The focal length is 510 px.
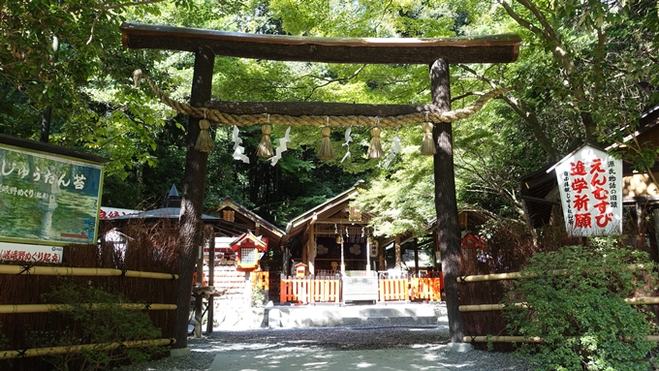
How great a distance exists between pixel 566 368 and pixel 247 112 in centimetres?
504

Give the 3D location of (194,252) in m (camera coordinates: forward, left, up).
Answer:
(6.87, 1.84, -0.91)

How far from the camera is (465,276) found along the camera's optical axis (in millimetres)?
6812

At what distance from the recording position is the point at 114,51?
8.09 m

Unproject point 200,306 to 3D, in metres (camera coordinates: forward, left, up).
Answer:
(10.14, 2.60, -2.43)

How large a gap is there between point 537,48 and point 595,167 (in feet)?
16.7

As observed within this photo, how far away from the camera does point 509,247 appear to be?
626 cm

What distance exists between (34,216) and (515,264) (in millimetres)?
5384

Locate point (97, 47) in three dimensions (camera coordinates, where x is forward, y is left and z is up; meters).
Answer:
(6.91, 3.17, 1.88)

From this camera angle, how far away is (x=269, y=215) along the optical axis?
1120 inches

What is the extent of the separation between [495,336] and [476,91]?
6.57m

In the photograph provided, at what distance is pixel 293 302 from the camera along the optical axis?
56.2ft

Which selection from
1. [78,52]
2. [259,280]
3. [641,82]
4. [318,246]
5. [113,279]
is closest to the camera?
[113,279]

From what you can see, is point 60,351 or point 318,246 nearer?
point 60,351

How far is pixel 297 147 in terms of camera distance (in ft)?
46.3

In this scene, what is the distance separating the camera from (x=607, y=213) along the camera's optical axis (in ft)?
22.9

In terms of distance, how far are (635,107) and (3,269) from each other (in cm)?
972

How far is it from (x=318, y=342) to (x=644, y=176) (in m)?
6.31

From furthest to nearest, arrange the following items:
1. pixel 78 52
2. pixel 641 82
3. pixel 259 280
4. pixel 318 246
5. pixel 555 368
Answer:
pixel 318 246 > pixel 259 280 > pixel 641 82 > pixel 78 52 > pixel 555 368

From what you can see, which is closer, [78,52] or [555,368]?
[555,368]

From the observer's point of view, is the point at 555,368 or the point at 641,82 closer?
the point at 555,368

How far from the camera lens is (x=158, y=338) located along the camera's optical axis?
6242mm

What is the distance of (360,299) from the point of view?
16.8 m
